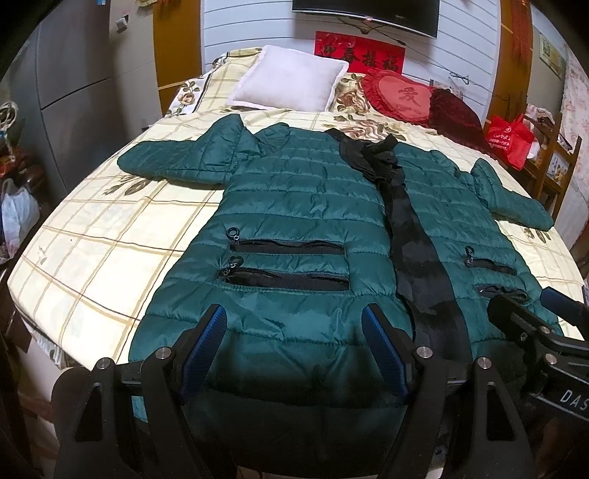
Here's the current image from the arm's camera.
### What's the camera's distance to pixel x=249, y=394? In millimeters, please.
115

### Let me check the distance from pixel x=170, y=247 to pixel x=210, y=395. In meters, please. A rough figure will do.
0.19

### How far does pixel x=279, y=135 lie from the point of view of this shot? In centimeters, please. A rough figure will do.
41

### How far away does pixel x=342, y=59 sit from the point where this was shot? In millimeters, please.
868

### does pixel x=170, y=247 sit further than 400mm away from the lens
No.

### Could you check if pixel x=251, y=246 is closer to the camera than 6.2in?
No.

